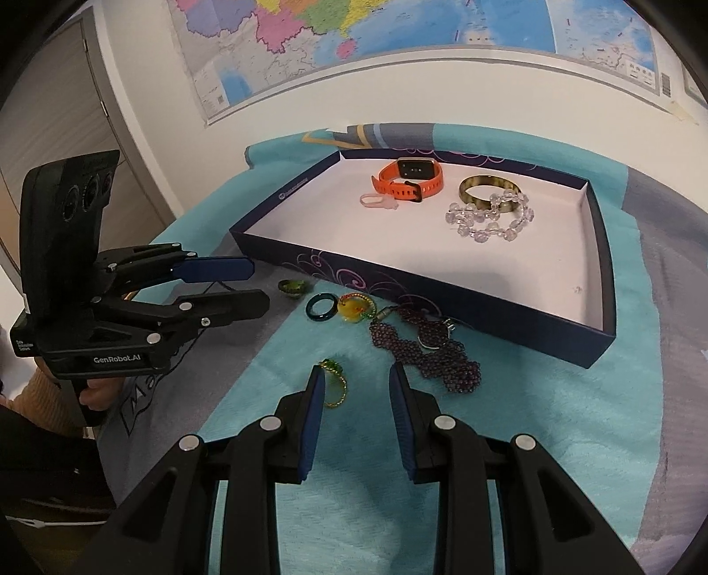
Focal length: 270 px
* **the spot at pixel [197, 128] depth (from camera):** 58 cm
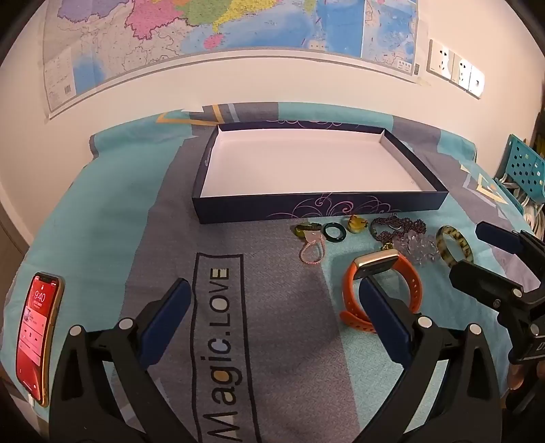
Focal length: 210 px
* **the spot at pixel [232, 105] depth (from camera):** 34 cm
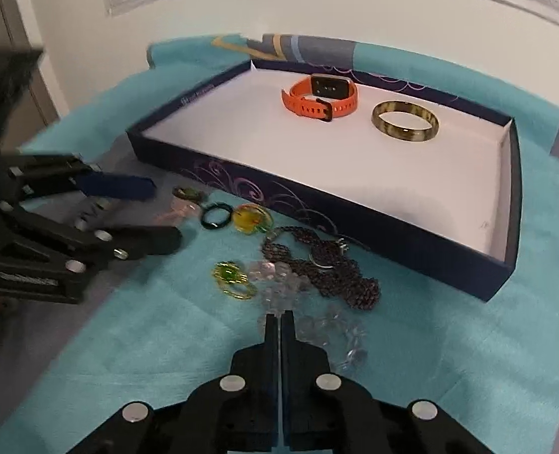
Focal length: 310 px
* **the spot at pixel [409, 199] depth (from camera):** 19 cm
